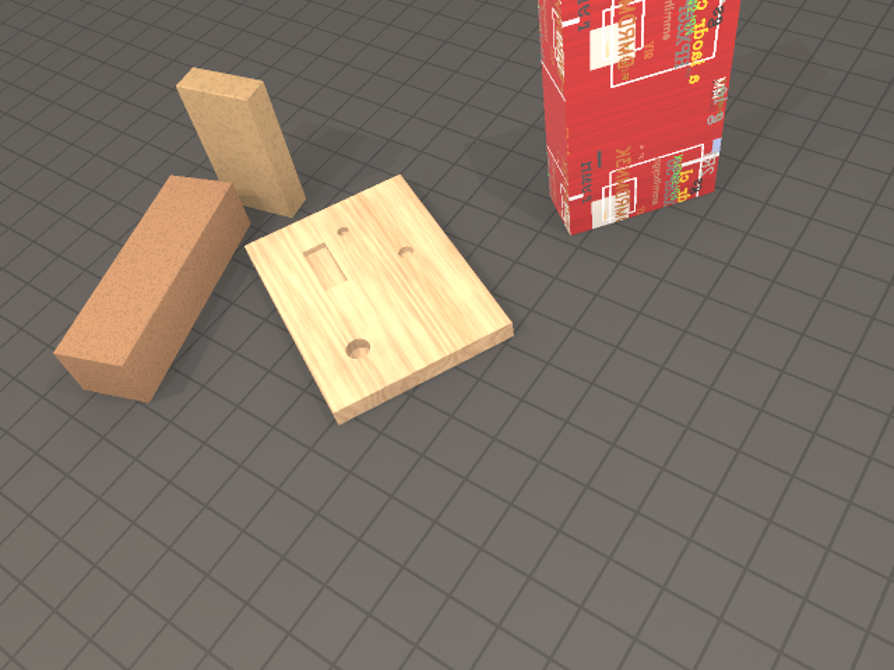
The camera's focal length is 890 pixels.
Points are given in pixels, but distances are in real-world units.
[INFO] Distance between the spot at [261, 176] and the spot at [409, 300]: 0.123 m
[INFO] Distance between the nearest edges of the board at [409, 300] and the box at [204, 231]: 0.012 m
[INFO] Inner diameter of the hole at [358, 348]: 0.013 m
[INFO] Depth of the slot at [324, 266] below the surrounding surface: 0.004 m
